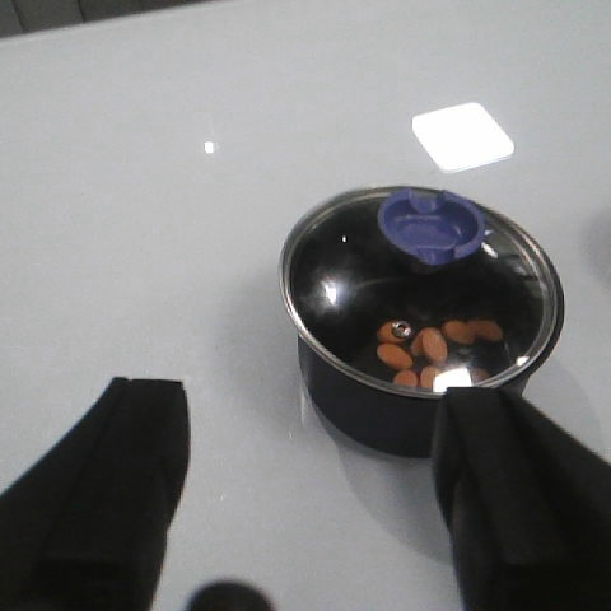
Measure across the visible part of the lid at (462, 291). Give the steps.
True size ~ 17.5 cm
Edge pixels: (283, 291), (560, 291)
Apparent size = 560 - 283 = 277 px
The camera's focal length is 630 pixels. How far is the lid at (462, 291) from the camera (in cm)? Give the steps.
Distance = focal length * true size / apparent size = 630 * 17.5 / 277 = 39.8 cm
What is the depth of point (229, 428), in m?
0.429
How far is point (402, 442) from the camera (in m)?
0.398
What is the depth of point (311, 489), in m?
0.402
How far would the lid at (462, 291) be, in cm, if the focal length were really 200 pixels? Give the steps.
Distance = focal length * true size / apparent size = 200 * 17.5 / 277 = 12.6 cm
